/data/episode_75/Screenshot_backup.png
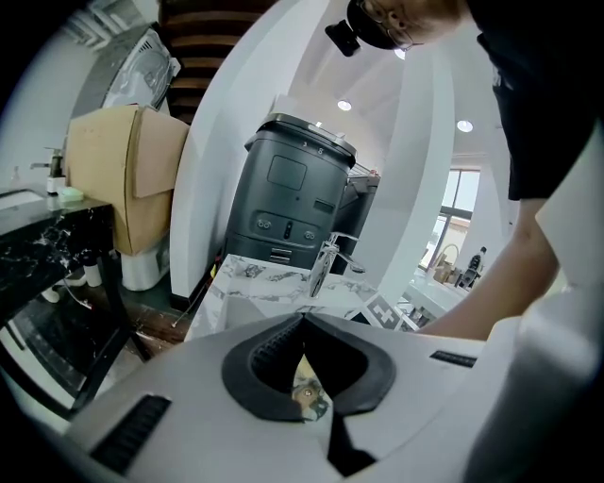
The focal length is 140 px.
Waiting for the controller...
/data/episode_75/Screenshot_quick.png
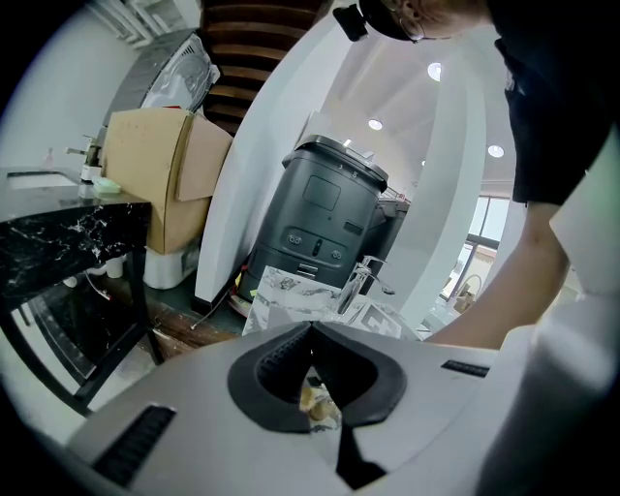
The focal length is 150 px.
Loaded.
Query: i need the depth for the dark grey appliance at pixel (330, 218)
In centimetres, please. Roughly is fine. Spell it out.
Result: Sixty-nine centimetres.
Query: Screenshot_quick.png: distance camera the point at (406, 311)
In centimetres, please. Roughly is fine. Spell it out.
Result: Fifty-two centimetres.
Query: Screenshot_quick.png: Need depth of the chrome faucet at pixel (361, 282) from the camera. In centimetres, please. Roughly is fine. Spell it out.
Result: Thirty-five centimetres.
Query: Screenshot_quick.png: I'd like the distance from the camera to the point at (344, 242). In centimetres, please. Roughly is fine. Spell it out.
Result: Seventy-four centimetres.
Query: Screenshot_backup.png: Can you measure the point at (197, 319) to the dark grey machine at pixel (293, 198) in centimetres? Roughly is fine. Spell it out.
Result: Fifty-eight centimetres.
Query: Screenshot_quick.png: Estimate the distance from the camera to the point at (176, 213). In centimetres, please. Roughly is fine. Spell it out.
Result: Thirty-eight centimetres.
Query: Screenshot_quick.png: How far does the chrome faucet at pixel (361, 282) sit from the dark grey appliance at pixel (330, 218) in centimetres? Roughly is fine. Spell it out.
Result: Forty-one centimetres.
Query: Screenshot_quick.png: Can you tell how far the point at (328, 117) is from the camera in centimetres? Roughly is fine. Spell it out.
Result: One hundred forty-seven centimetres.
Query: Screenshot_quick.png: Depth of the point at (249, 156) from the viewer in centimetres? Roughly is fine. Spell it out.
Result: Fifty centimetres.
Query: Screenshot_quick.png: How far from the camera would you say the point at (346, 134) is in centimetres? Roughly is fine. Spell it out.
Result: Three hundred fifty-five centimetres.
